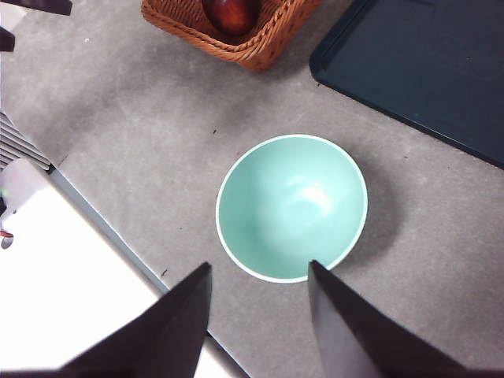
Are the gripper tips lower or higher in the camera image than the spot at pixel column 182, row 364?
Higher.
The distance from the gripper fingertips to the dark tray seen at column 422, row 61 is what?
Around 306 mm.
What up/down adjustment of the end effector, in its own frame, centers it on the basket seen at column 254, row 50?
71 mm up.
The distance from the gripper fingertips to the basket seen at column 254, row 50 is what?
Around 268 mm.
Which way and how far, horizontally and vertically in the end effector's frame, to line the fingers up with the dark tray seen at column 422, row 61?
156 mm right / 62 mm up.
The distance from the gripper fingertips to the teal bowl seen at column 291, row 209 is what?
Around 208 mm.
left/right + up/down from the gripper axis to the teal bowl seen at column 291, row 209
31 mm right / 65 mm down.
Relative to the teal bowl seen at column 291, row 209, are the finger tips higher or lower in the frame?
Lower.
